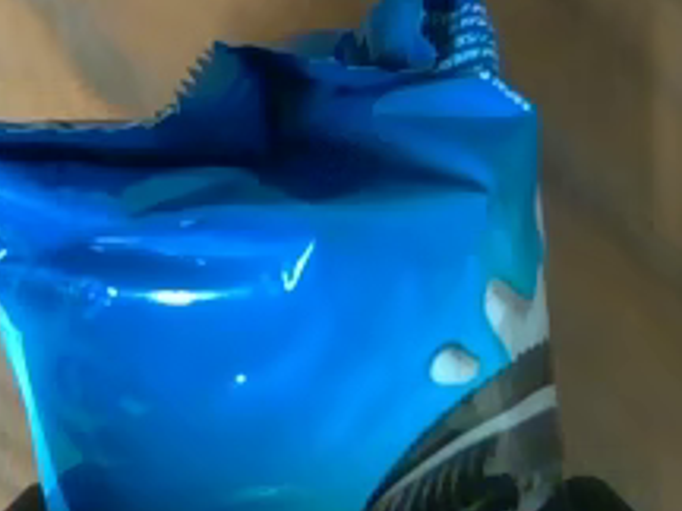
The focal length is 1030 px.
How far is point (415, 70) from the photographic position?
0.239 feet

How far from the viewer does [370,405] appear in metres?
0.068

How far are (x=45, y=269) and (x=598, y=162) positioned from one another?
0.270 ft

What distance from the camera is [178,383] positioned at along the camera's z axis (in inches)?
2.63

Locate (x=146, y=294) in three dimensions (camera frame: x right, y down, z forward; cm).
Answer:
(-1.2, 0.2, 6.5)

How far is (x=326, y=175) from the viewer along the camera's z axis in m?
0.068

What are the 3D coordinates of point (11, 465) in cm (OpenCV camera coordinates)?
(-3.9, 2.5, 12.1)

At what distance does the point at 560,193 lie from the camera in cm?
12.9

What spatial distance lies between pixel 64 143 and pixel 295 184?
0.054ft

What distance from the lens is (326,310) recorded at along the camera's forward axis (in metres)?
0.065

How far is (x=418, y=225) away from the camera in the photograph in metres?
0.066

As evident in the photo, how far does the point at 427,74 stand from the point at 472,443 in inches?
1.02

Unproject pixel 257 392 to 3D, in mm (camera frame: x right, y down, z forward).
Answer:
(-5, 9, 67)

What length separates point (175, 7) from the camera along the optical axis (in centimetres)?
11.5

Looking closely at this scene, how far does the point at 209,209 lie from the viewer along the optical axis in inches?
2.51

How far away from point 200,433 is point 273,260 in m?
0.013

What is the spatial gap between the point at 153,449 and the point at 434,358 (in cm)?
2.0
